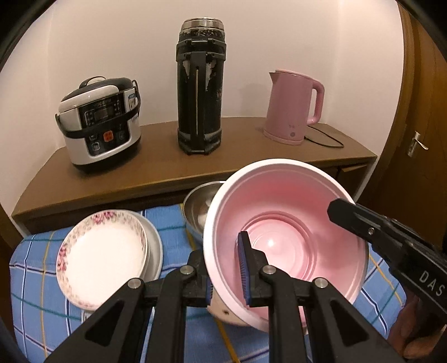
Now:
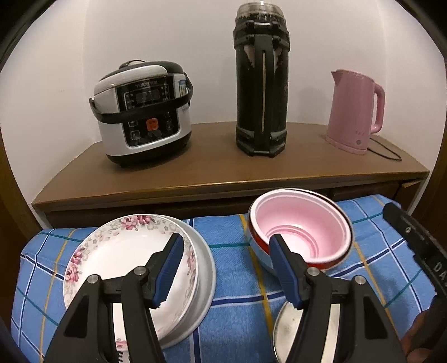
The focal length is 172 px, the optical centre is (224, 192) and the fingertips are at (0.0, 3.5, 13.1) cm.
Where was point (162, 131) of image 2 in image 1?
[116, 141]
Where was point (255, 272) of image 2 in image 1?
[190, 246]
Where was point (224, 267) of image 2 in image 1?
[168, 243]
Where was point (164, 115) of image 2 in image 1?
[118, 127]
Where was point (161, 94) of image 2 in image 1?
[114, 110]
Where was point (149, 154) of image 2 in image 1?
[107, 161]
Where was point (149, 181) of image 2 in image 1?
[109, 183]
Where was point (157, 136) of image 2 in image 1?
[113, 145]
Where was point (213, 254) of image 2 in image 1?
[160, 235]
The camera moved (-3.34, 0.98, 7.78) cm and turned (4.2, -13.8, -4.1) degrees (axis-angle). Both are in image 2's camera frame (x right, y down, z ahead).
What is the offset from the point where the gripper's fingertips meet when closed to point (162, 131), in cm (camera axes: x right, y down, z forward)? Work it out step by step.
Match in image 1: (116, 141)
Lens distortion: too large to triangulate
Estimated depth: about 28.4 cm
Right of the camera: about -11.4 cm
Down from the camera: about -10.9 cm
From the fingertips = (right, down, depth) - fingertips = (-11.4, -10.9, 28.4) - (0.0, 3.5, 13.1) = (-11.4, -14.4, 15.3) cm
Between the fingers? no
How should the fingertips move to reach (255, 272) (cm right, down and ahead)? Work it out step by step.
Match in image 1: (190, 246)
Lens distortion: too large to triangulate
Estimated depth: about 18.3 cm
Right of the camera: about 3.6 cm
Down from the camera: about 9.5 cm
From the fingertips = (right, down, depth) - fingertips = (3.6, 9.5, 18.3) - (0.0, 3.5, 13.1) = (3.6, 6.0, 5.2) cm
Between the fingers? no
